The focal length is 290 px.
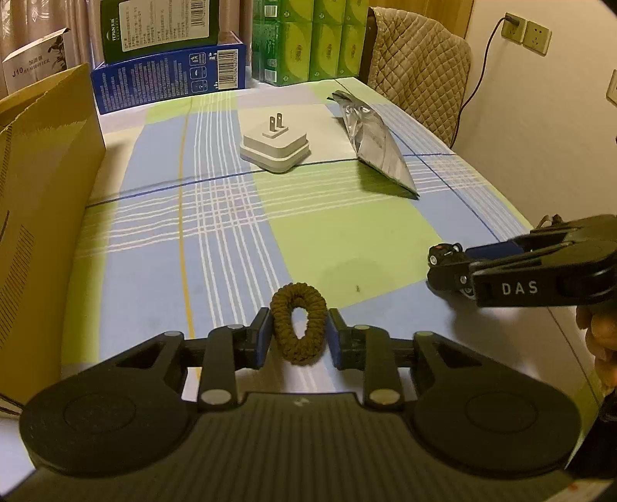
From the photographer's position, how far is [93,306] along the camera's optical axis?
16.7 centimetres

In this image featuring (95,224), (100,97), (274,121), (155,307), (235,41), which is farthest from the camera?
(235,41)

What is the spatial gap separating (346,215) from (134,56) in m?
0.428

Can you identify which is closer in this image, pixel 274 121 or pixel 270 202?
pixel 270 202

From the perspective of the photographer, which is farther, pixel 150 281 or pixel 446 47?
pixel 446 47

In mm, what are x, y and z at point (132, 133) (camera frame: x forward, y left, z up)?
(334, 237, 157)

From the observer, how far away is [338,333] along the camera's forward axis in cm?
11.8

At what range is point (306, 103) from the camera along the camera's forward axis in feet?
1.404

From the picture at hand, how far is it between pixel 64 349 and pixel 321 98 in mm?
494

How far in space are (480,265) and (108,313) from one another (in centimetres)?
24.4

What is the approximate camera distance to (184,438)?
45 mm

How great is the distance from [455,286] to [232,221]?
18.1cm

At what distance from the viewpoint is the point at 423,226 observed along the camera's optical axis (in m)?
0.253

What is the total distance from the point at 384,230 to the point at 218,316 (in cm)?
15.4

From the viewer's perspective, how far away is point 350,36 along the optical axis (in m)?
0.489

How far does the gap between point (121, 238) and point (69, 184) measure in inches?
3.01

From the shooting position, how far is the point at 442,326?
183 millimetres

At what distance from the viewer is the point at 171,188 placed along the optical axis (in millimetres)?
261

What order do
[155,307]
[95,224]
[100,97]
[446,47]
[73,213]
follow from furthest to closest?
[446,47], [100,97], [95,224], [73,213], [155,307]

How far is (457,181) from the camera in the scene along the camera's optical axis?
0.318m

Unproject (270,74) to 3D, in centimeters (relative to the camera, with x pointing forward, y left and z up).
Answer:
(46.5, 5.7, 31.5)

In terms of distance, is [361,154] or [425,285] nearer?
[425,285]

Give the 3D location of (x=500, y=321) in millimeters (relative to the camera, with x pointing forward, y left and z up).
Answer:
(186, -161, -62)
